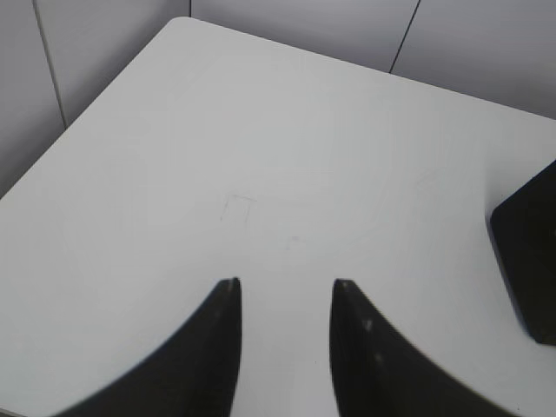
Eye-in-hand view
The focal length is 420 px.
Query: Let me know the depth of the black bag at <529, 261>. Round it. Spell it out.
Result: thirty-nine centimetres
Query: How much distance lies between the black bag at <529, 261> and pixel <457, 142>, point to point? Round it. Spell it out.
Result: twenty-one centimetres
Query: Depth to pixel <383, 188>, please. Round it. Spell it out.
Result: forty-eight centimetres
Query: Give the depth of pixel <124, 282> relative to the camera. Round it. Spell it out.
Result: thirty-six centimetres
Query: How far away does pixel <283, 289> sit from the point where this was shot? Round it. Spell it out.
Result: thirty-eight centimetres
